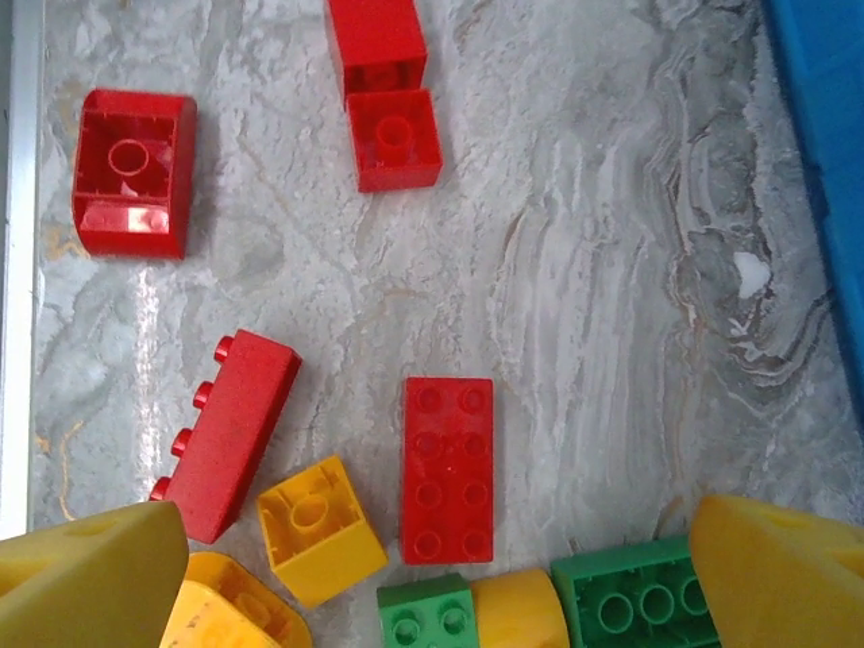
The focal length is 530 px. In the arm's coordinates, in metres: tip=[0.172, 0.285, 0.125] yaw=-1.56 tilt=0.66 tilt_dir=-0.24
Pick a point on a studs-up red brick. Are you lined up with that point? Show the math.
Studs-up red brick: at (448, 473)
Going straight down, the gripper lands at: (385, 474)
Gap right in the image ~ 0.020 m
Gap up in the image ~ 0.001 m
Image right, in the arm's axes = (cos(yaw), sin(yaw)) = (cos(-1.56), sin(-1.56)) = (0.011, -1.000)
Image up, in the arm's axes = (-sin(yaw), cos(yaw)) = (1.000, 0.011)
Move = gap right * image right + gap up * image up = 0.020 * (0.011, -1.000) + 0.001 * (1.000, 0.011) = (0.001, -0.020) m
New position = tip + move = (0.172, 0.285) + (0.001, -0.020) = (0.173, 0.265) m
Length of the move = sqrt(0.001**2 + (-0.020)**2) = 0.02002 m
Lined up (within 0.02 m)? 0.02002 >= 0.02, so no
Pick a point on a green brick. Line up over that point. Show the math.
Green brick: at (427, 613)
Going straight down, the gripper lands at: (385, 474)
Gap right in the image ~ 0.013 m
Gap up in the image ~ -0.045 m
Image right, in the arm's axes = (cos(yaw), sin(yaw)) = (cos(-1.56), sin(-1.56)) = (0.011, -1.000)
Image up, in the arm's axes = (-sin(yaw), cos(yaw)) = (1.000, 0.011)
Move = gap right * image right + gap up * image up = 0.013 * (0.011, -1.000) + (-0.045) * (1.000, 0.011) = (-0.045, -0.013) m
New position = tip + move = (0.172, 0.285) + (-0.045, -0.013) = (0.127, 0.272) m
Length of the move = sqrt((-0.045)**2 + (-0.013)**2) = 0.047 m
Lined up before moving (within 0.02 m)? 0.047 >= 0.02, so no
